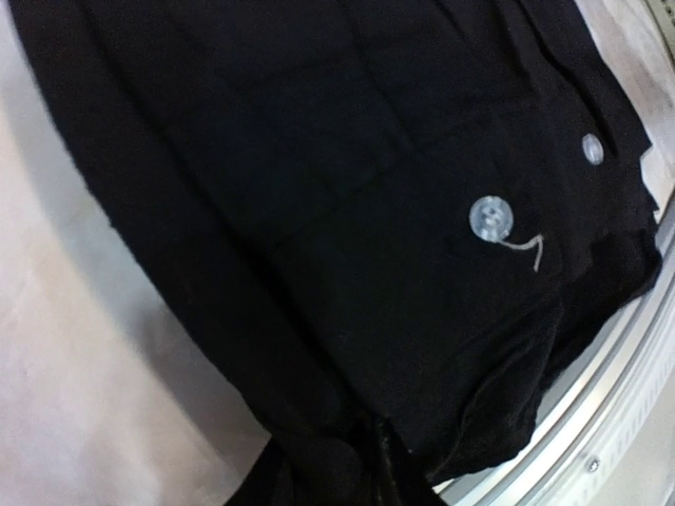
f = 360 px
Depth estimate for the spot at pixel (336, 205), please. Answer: Around 8.4 centimetres.
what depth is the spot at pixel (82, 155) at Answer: Around 6.9 centimetres.
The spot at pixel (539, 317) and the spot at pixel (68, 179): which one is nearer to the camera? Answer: The spot at pixel (68, 179).
